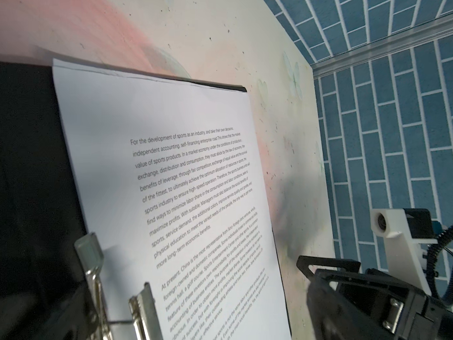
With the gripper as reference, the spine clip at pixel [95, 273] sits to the left.
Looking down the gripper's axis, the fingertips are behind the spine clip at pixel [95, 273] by 0.3 inches.
